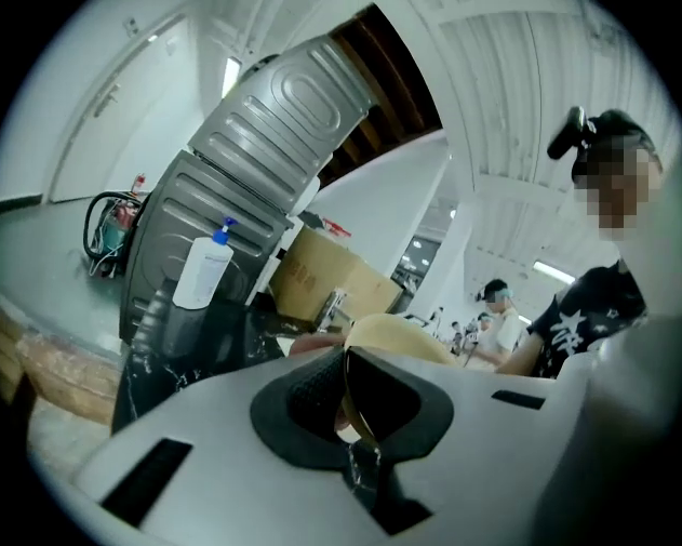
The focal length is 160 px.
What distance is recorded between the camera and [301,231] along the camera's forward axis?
102.2 centimetres

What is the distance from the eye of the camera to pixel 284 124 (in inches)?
19.15

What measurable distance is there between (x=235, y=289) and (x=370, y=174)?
6.302 feet

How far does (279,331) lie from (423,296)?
1784 mm

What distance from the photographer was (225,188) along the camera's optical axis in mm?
473

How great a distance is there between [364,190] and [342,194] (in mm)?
386

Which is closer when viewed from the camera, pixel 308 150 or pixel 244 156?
pixel 244 156

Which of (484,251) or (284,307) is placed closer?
(284,307)

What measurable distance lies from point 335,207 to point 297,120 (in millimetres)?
1517

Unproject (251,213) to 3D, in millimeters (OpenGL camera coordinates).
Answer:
(-348, 229, -566)

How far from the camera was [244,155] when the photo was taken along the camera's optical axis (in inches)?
18.11

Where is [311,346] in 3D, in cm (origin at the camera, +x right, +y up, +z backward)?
(-3.4, -8.6, -18.1)

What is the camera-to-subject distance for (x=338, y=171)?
6.263 feet

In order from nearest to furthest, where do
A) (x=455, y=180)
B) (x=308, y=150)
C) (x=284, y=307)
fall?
(x=308, y=150), (x=284, y=307), (x=455, y=180)

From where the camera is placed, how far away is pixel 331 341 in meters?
0.189

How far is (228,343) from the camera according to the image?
0.862ft

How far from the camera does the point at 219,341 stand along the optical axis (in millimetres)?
253
